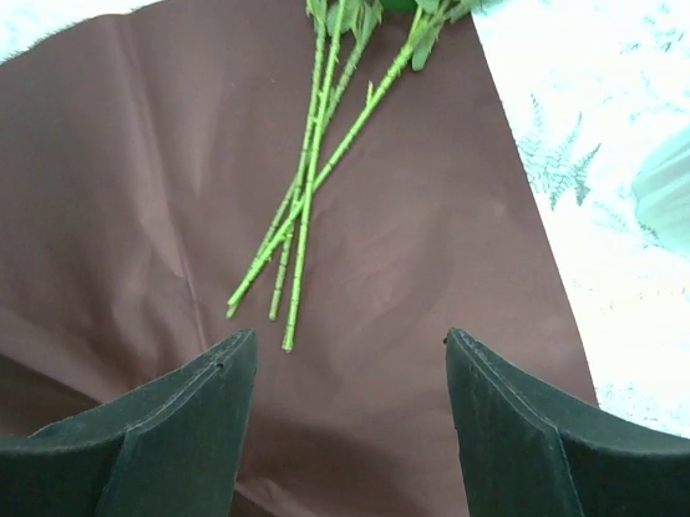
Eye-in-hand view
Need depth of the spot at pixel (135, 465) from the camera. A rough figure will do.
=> Somewhere near 0.07m.
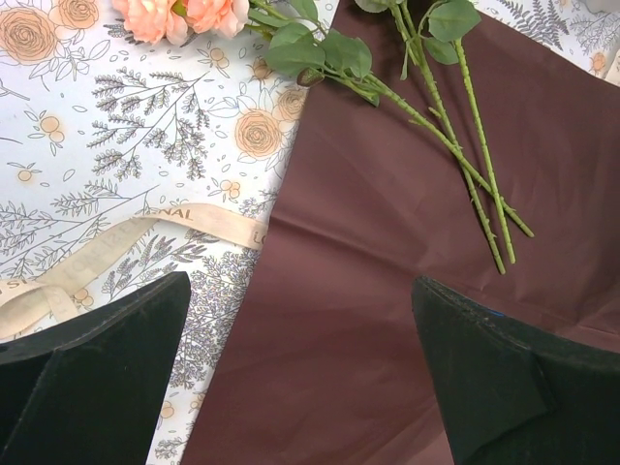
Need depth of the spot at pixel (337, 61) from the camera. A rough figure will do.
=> Somewhere near 0.30m.
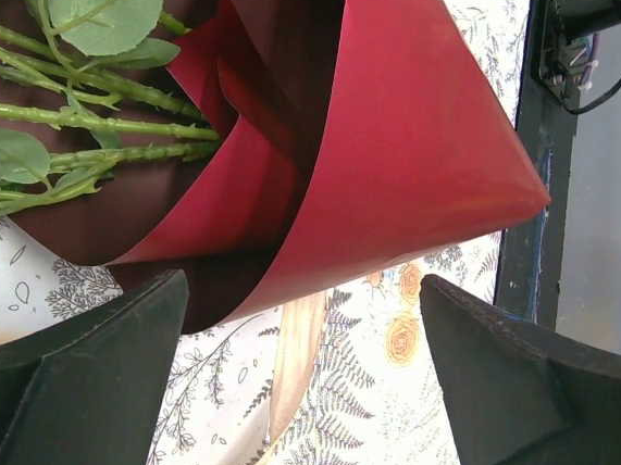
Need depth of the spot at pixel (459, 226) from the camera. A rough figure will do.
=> Somewhere near 0.22m.
